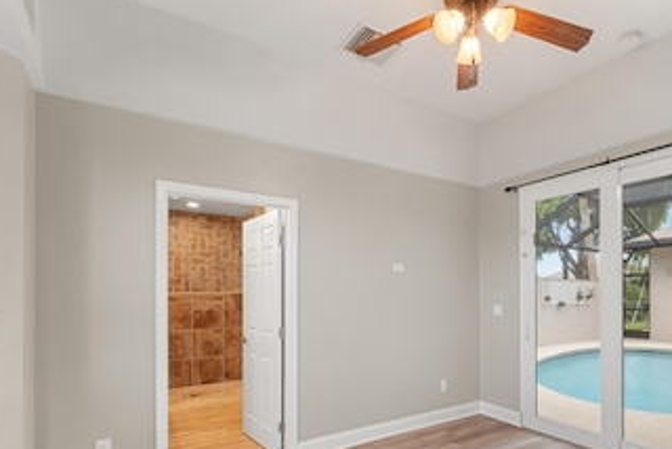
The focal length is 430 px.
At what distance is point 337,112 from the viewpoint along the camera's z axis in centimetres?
373

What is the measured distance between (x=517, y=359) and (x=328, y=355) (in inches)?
73.8

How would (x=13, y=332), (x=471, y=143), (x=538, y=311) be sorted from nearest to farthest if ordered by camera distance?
(x=13, y=332) → (x=538, y=311) → (x=471, y=143)

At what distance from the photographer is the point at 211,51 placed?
324cm

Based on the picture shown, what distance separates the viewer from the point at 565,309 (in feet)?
11.4

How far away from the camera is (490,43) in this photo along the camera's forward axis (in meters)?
3.11

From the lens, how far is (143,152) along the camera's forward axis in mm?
3295

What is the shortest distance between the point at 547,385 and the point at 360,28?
3.36 meters

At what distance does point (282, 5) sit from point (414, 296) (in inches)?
101

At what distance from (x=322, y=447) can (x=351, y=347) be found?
87cm

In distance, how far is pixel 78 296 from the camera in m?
3.02

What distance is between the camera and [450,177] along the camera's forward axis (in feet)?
14.5

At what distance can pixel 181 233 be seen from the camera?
274 inches

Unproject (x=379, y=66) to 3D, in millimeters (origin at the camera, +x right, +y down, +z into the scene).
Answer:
(418, -1139, 3444)

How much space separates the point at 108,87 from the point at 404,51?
1.91 metres

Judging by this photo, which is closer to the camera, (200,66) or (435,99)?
(200,66)

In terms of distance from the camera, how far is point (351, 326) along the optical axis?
377cm

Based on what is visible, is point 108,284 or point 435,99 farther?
point 435,99

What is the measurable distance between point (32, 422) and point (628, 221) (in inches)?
165

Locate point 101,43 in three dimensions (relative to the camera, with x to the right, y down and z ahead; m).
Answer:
(-1.25, -0.99, 3.05)

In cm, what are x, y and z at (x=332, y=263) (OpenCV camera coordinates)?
(6, 38, 377)

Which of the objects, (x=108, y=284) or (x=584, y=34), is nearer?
(x=584, y=34)

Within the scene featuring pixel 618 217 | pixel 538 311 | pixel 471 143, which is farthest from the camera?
pixel 471 143
